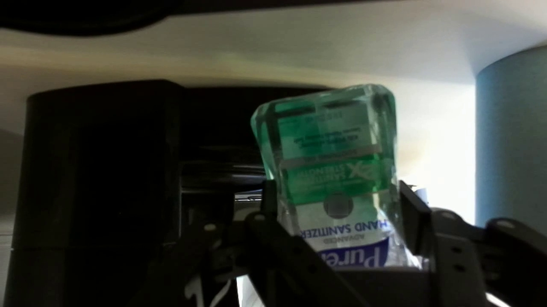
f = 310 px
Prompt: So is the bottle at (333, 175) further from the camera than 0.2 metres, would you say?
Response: No

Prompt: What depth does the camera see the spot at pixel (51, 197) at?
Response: 0.203 metres or so.

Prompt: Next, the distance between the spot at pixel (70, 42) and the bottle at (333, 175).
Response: About 0.147 metres.

